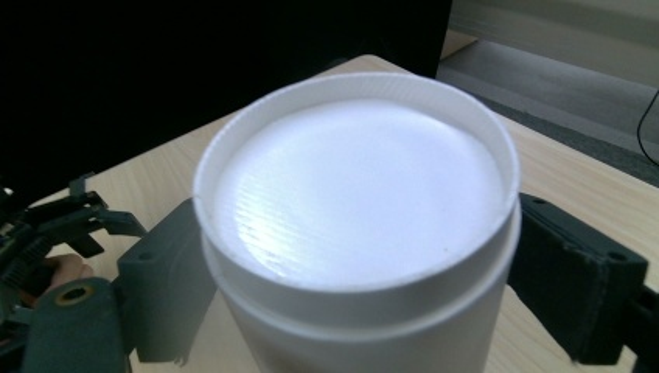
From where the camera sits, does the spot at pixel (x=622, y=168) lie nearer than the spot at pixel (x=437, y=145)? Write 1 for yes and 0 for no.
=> 0
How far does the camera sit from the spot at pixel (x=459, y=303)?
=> 5.5 cm
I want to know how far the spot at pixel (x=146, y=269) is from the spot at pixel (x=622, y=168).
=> 162.8 cm
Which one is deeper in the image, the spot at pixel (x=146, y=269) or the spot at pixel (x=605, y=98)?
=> The spot at pixel (x=605, y=98)
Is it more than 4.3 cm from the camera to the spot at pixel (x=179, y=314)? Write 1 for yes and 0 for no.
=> 1
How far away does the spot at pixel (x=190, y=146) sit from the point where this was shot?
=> 49.4 cm
